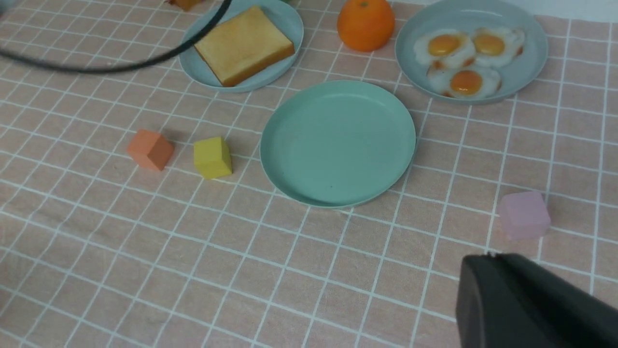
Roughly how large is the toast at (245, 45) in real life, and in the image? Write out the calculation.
True span: about 10.8 cm
Opposite edges: (208, 65), (277, 28)
Span in the image = sqrt((277 - 208)^2 + (65 - 28)^2) = 78 px
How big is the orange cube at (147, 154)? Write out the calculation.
True span: about 4.9 cm
Opposite edges: (140, 165), (160, 134)
Span in the image = sqrt((160 - 140)^2 + (165 - 134)^2) = 37 px
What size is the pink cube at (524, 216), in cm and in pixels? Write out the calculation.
True span: about 4.5 cm
Opposite edges: (521, 193), (527, 238)
Span in the image = sqrt((527 - 521)^2 + (238 - 193)^2) = 45 px
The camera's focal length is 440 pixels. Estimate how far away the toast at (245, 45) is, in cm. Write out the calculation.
Depth = focal length * true span / span in the image = 440 * 10.8 / 78 = 60.9 cm
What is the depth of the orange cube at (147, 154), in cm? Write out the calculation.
Depth = focal length * true span / span in the image = 440 * 4.9 / 37 = 58.3 cm
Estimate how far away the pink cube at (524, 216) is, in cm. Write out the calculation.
Depth = focal length * true span / span in the image = 440 * 4.5 / 45 = 44.0 cm
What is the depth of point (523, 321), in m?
0.086
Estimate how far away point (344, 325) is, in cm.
42.4
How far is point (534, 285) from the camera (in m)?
0.093
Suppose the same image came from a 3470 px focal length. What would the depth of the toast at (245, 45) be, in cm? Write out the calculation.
Depth = focal length * true span / span in the image = 3470 * 10.8 / 78 = 480.5 cm
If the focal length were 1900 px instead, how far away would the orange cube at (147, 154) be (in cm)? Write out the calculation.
Depth = focal length * true span / span in the image = 1900 * 4.9 / 37 = 251.6 cm
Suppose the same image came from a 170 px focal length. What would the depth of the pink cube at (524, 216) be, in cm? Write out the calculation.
Depth = focal length * true span / span in the image = 170 * 4.5 / 45 = 17.0 cm
